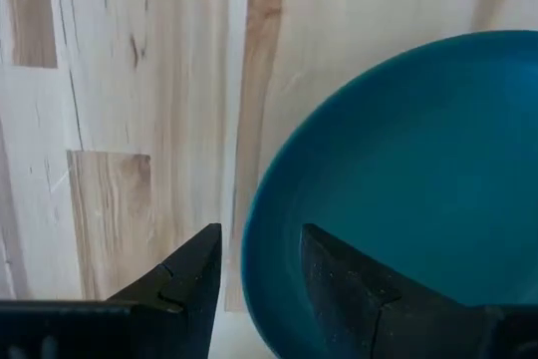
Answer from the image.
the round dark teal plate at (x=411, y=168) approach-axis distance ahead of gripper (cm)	6.3
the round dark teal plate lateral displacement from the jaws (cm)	right 8.1
